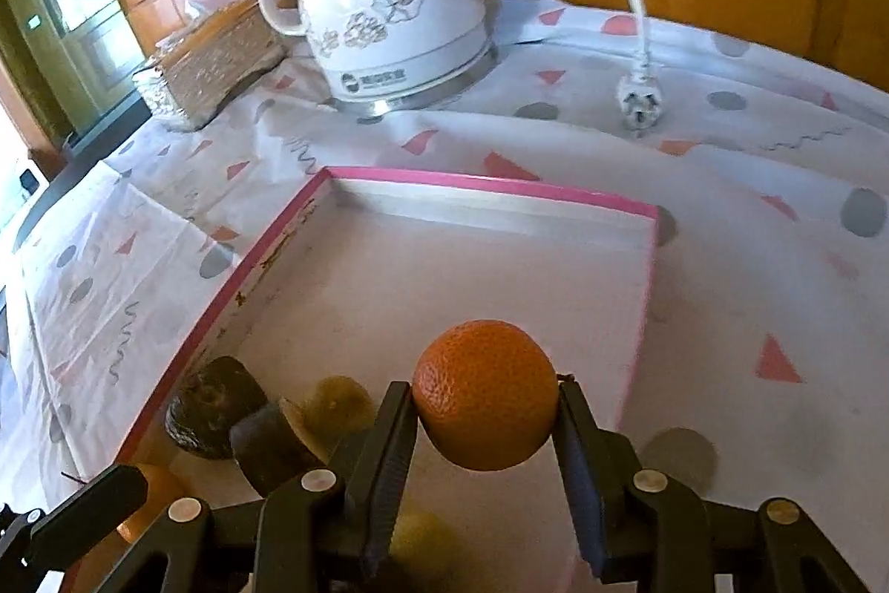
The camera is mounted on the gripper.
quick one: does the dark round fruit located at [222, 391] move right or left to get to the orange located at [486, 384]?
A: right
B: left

A

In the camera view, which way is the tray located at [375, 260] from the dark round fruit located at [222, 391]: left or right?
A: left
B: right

B

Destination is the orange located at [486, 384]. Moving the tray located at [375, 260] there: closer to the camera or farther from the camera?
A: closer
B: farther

A

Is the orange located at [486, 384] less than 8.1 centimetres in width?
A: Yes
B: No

A

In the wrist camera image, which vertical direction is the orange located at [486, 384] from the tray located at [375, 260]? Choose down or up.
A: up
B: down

B

